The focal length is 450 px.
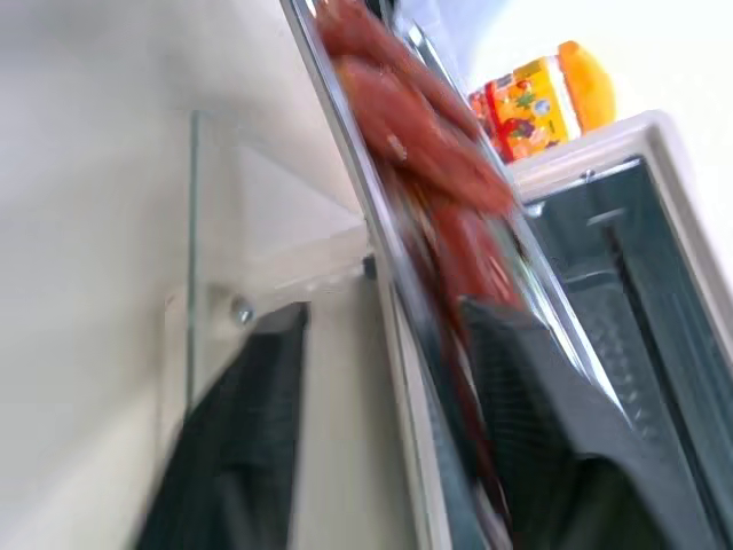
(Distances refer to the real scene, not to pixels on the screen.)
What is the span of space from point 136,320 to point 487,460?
0.154 metres

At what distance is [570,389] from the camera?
0.211ft

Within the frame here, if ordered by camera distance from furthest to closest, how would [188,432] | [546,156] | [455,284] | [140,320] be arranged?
[546,156], [140,320], [455,284], [188,432]

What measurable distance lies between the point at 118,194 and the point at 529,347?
187 mm

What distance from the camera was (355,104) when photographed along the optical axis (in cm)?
10.8

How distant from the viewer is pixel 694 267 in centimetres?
20.6

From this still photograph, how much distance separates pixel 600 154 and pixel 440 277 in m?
0.181

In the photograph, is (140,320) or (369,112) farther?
(140,320)

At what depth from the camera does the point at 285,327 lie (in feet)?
0.273

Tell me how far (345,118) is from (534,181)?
0.191 metres

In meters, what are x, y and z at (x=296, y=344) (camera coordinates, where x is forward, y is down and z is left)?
(0.086, 0.013, 0.012)

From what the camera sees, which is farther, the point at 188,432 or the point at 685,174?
the point at 685,174

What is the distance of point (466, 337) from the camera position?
0.091 m

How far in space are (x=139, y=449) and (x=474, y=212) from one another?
0.145 meters

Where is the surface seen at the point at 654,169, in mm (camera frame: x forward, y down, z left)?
(216, -51, -142)

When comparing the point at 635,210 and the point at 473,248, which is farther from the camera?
the point at 635,210

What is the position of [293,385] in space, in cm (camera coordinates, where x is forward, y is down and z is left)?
(8.2, 2.0, 1.2)

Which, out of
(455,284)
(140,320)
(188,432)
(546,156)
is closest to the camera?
(188,432)

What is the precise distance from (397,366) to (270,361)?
17.6 cm

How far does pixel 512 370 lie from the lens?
0.070 metres

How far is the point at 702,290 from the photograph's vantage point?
204mm

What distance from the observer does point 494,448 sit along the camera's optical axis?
78 millimetres

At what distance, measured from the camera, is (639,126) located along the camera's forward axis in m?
0.218
